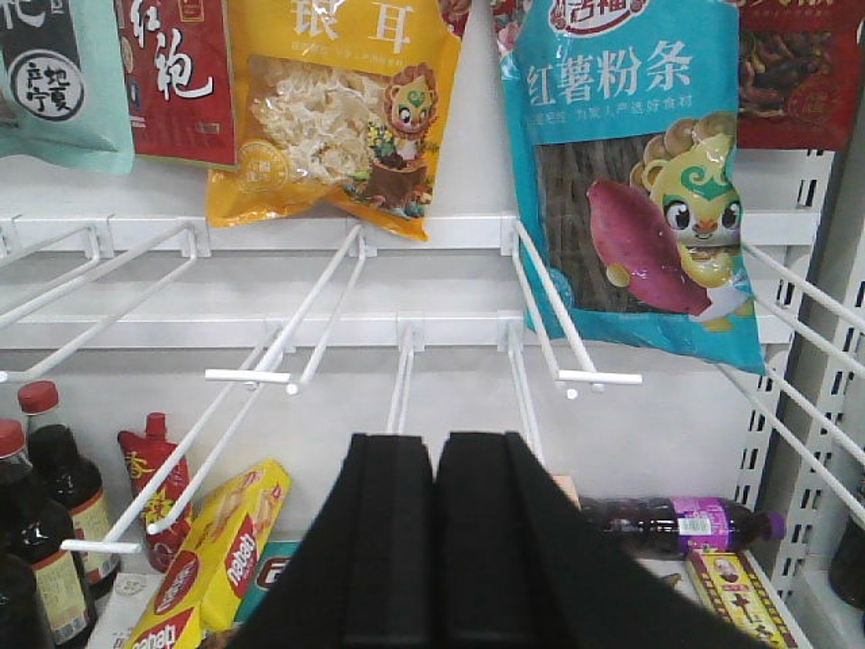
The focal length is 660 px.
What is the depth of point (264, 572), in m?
0.62
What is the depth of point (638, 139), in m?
0.47
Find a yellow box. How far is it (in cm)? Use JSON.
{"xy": [196, 601], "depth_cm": 54.0}
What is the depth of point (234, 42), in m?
0.47
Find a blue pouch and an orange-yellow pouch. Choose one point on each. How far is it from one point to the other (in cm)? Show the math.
Blue pouch: pixel (623, 87), depth ≈ 46.8 cm
Orange-yellow pouch: pixel (343, 81), depth ≈ 49.8 cm
Offset in the image plane ≈ 20.0 cm
Depth offset = 49.8 - 46.8 = 3.0 cm
Straight-line distance = sqrt(offset in the image plane^2 + depth offset^2) = sqrt(20.0^2 + 3.0^2) = 20.2 cm
